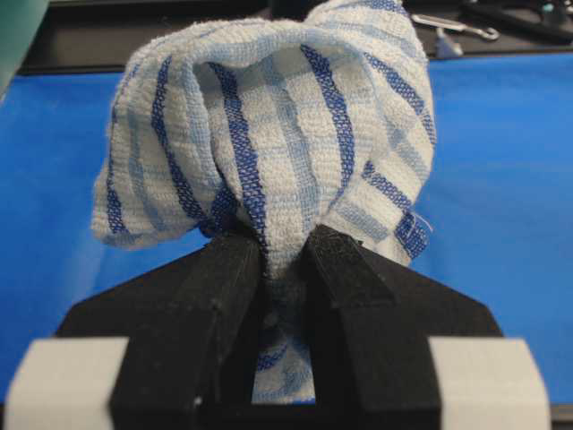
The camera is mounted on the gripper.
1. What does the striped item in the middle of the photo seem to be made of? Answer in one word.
Fabric
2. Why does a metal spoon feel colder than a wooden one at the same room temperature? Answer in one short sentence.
Metal conducts heat away from your hand faster than wood does.
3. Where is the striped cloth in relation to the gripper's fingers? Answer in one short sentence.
The striped cloth is held between the gripper's two black fingers.
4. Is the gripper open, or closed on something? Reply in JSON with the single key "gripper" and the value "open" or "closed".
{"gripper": "closed"}
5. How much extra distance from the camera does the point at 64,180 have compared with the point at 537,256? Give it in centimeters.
9.9cm
